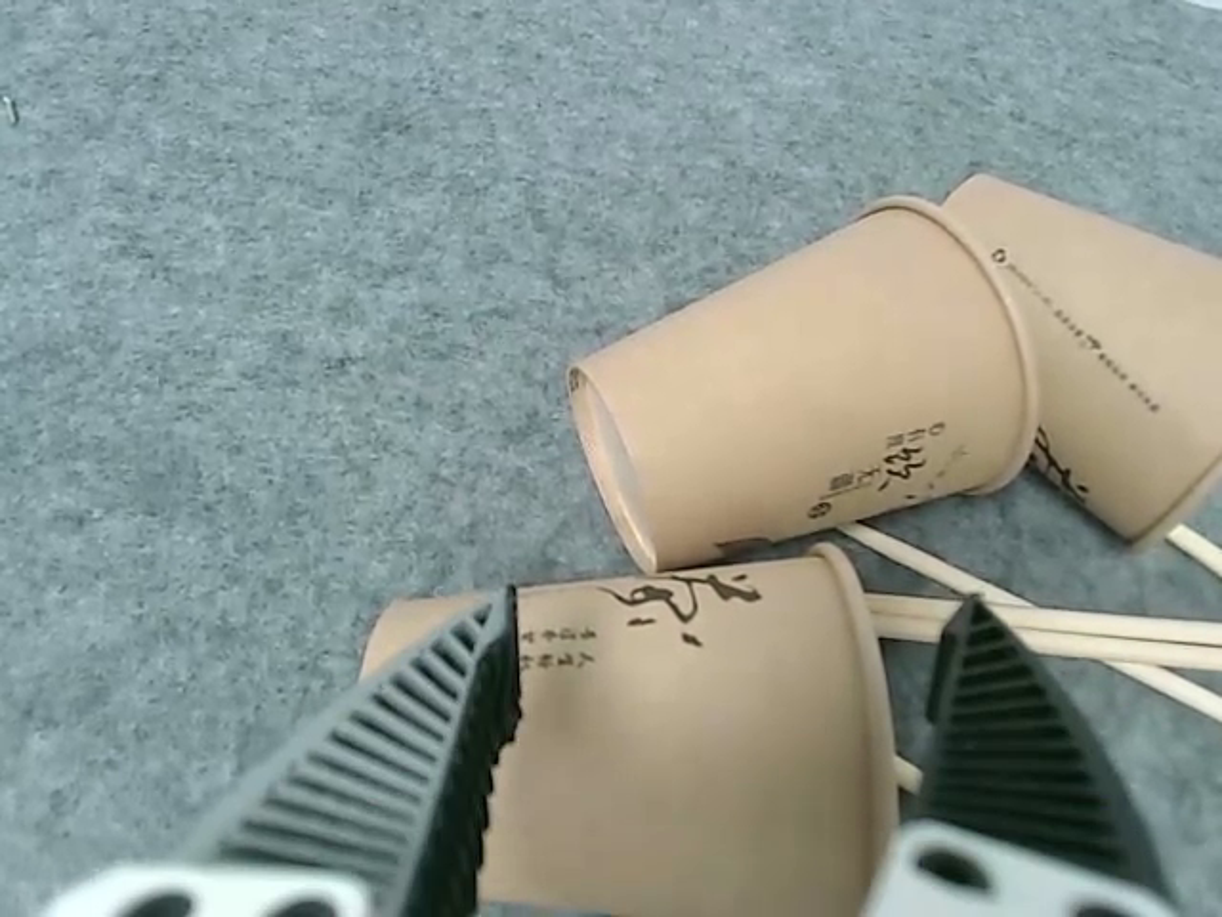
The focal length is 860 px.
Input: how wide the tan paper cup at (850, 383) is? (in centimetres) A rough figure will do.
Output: roughly 6 cm
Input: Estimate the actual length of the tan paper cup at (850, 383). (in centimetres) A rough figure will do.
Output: Roughly 10 cm at its longest.
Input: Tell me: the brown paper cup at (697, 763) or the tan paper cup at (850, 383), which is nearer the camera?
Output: The brown paper cup is nearer the lens.
